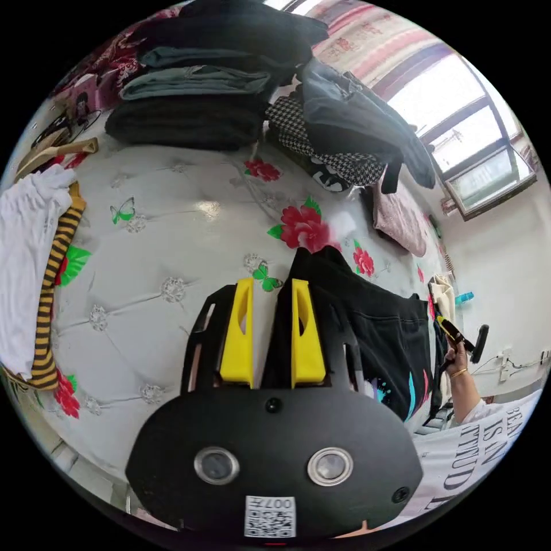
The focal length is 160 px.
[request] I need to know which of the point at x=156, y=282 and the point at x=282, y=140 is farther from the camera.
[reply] The point at x=282, y=140.
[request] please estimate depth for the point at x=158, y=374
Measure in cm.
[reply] Roughly 16.1 cm.
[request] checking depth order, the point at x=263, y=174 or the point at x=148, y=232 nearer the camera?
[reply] The point at x=148, y=232.
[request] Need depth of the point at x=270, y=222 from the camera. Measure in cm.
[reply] Roughly 30.0 cm.
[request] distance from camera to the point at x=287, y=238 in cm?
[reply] Roughly 30.8 cm.
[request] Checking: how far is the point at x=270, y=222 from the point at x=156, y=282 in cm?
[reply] Roughly 22.3 cm.
